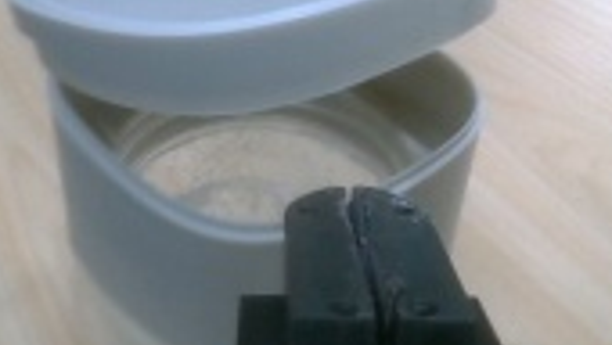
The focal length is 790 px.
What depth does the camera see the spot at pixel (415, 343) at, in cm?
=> 7.9
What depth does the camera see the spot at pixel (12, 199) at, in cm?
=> 27.3
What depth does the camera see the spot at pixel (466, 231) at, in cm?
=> 27.4
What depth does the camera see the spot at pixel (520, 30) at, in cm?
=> 38.6
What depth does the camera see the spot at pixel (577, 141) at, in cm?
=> 31.9
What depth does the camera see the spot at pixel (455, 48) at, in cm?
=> 36.7
